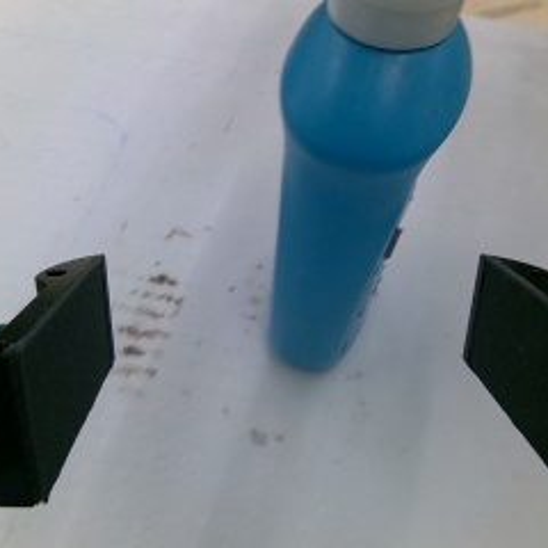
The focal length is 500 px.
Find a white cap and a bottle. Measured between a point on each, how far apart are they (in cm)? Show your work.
White cap: pixel (398, 26), depth ≈ 12.8 cm
Bottle: pixel (375, 78), depth ≈ 13.6 cm
Gap across the image ≈ 1.1 cm
Depth gap = 13.6 - 12.8 = 0.8 cm
Straight-line distance = √(gap across the image² + depth gap²) = √(1.1² + 0.8²) = 1.4 cm
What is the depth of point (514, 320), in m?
0.091
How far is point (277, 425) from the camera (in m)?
0.246
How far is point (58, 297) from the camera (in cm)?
8.3
